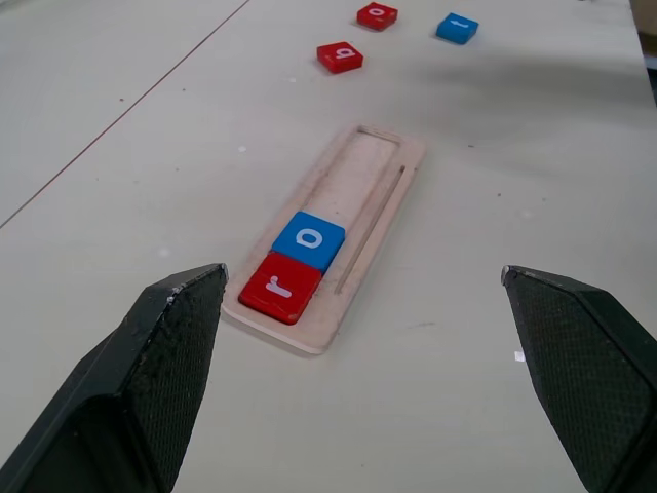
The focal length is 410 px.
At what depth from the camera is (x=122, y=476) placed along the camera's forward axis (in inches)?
2.37

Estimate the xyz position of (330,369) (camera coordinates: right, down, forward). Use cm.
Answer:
(0.1, 5.3, 17.5)

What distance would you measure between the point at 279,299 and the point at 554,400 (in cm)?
13.0

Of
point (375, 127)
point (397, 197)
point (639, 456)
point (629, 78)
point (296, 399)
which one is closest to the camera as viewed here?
point (639, 456)

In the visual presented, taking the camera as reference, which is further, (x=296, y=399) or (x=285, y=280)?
(x=285, y=280)

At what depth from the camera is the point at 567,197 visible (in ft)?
0.797

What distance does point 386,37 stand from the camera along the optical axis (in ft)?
1.144

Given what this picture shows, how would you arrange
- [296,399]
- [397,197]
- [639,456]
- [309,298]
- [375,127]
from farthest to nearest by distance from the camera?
[375,127] > [397,197] > [309,298] > [296,399] > [639,456]

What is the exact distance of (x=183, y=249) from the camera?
0.206 m

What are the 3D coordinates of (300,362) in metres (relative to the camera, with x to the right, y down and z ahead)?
(-0.012, 0.050, 0.176)

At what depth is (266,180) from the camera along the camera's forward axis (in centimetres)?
23.9

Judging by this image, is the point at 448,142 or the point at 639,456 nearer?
the point at 639,456

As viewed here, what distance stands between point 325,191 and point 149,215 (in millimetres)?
99

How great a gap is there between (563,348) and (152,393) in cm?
7.5

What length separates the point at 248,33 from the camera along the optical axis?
0.339 meters

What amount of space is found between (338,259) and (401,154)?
0.092 m

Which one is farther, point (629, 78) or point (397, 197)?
point (629, 78)

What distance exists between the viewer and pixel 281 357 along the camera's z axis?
177mm

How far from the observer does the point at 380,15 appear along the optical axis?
0.354m

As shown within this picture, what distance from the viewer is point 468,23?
0.361 m

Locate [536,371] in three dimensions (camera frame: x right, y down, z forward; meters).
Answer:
(0.046, 0.027, 0.087)

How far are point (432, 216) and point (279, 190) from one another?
0.089m

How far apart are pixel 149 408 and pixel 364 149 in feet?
0.728
